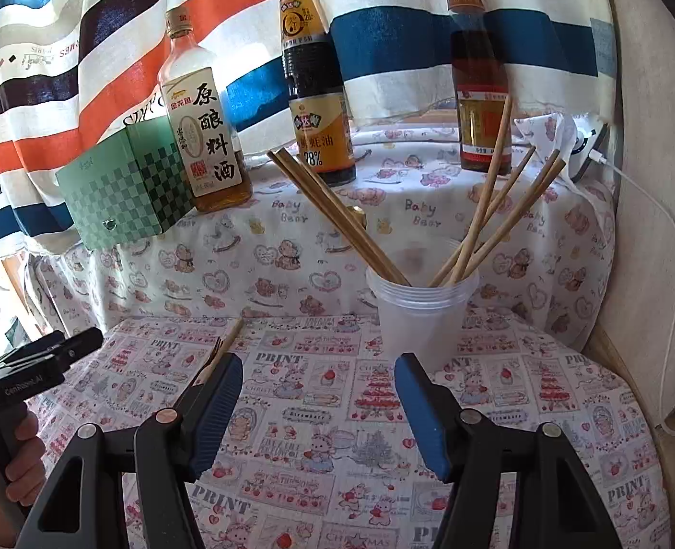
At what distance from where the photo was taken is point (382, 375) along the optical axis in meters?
0.27

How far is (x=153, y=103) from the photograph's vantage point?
0.30 m

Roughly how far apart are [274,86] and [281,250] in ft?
0.64

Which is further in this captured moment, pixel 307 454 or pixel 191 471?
pixel 307 454

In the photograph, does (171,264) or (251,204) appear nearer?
(251,204)

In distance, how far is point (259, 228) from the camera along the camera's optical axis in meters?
0.30

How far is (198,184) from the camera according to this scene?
0.29 metres

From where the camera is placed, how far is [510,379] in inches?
9.15

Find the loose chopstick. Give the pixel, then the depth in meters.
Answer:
(231,336), 0.336 meters

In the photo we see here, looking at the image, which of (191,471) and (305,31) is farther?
(305,31)

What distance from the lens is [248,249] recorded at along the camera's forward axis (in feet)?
1.04

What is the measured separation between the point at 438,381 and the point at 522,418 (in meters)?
0.09

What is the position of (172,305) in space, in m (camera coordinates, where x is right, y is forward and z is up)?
(-0.240, 0.379, -0.044)

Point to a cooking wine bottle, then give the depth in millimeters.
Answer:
(204,135), 262 millimeters

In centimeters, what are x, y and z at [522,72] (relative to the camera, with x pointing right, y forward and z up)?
(19.4, 20.3, 20.7)

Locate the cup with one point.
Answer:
[422,322]

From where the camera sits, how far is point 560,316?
1.041ft

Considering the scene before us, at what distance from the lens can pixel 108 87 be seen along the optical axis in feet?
0.84

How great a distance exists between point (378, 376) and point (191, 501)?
20.6cm

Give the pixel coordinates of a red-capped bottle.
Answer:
(480,82)

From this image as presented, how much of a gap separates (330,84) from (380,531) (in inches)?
14.91

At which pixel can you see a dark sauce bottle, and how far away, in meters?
[320,101], 0.254 meters
